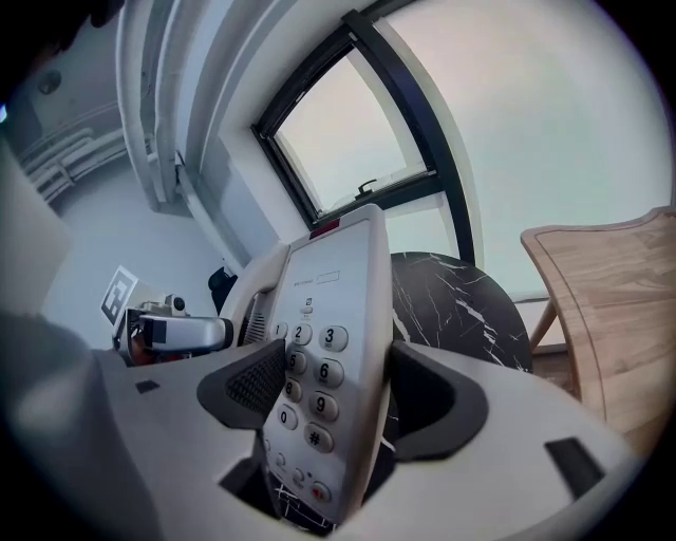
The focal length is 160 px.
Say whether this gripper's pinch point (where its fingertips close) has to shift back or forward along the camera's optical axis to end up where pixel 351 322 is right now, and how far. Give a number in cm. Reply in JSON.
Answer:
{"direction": "back", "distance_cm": 2.2}

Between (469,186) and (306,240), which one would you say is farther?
(469,186)

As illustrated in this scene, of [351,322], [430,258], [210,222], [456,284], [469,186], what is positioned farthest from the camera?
[210,222]

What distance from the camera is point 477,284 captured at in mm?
296

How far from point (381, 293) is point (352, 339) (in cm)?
3.0

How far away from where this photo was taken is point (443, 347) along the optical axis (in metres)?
0.24

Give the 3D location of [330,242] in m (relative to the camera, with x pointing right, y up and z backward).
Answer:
(-0.007, 0.018, -0.116)

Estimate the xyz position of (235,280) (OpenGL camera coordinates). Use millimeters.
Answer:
(-964, -120, -1326)

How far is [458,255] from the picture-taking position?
2.469ft

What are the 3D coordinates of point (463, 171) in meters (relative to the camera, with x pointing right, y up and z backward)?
(0.550, 0.427, -0.543)

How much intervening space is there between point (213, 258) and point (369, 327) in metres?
1.94

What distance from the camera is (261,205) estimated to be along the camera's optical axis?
894 millimetres

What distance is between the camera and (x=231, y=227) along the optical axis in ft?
4.46

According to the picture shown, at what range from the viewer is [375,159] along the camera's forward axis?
73.3cm

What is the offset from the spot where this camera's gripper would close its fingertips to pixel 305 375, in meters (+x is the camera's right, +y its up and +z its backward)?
(-0.013, -0.013, 0.021)

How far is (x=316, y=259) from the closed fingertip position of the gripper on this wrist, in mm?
61

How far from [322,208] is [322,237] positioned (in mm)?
1075

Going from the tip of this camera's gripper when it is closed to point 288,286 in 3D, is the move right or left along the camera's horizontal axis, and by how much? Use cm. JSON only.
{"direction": "left", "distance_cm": 3.3}

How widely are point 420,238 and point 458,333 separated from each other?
708mm

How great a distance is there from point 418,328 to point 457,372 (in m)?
0.29

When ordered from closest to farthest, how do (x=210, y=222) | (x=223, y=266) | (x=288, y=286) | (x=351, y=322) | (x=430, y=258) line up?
(x=351, y=322), (x=288, y=286), (x=430, y=258), (x=210, y=222), (x=223, y=266)

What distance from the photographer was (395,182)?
2.424ft

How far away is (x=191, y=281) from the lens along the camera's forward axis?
50.95 inches

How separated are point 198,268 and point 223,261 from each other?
1.125 ft

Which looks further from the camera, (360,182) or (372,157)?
(360,182)

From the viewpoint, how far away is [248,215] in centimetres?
102.7

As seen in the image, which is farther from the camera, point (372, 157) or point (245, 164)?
point (245, 164)
